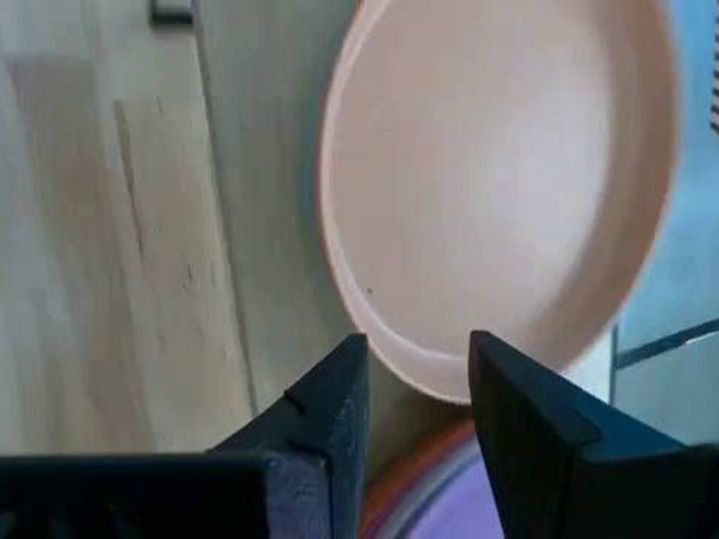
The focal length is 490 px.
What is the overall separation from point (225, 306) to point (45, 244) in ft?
0.343

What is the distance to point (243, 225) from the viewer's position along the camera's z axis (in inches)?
6.58

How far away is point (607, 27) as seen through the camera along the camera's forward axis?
0.201m

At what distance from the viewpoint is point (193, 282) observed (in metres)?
0.306

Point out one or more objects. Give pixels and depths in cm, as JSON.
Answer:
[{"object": "round tan plate", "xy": [495, 180], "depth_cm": 20.8}]

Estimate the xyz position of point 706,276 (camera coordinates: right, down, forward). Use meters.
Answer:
(1.498, 0.029, 2.039)

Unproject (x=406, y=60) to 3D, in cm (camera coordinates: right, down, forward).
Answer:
(1.8, -7.7, 17.9)

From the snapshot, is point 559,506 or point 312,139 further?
point 312,139

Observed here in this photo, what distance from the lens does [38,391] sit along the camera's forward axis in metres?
0.280

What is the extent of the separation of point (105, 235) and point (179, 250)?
0.132ft

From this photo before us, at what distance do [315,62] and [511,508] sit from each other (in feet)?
0.479

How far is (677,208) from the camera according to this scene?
6.164 ft

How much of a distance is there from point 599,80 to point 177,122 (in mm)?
225

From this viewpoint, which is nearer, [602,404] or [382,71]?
[602,404]

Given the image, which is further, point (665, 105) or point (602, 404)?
point (665, 105)

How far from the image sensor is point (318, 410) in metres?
0.069

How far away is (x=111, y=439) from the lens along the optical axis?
301mm

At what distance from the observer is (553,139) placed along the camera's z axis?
21.7 centimetres
